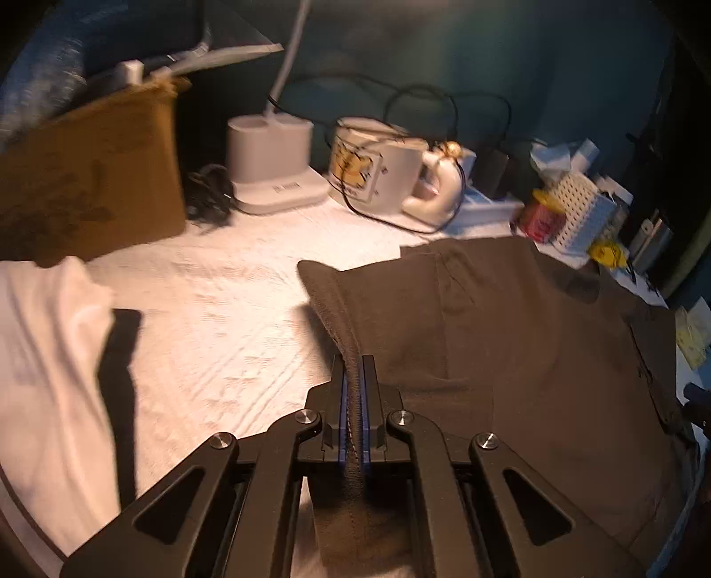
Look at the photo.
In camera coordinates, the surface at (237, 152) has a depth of 9 in.
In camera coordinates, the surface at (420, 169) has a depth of 10 in.
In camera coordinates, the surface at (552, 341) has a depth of 7 in.
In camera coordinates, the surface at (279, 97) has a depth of 9 in.
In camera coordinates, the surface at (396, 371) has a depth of 5 in.
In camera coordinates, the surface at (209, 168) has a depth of 9 in.
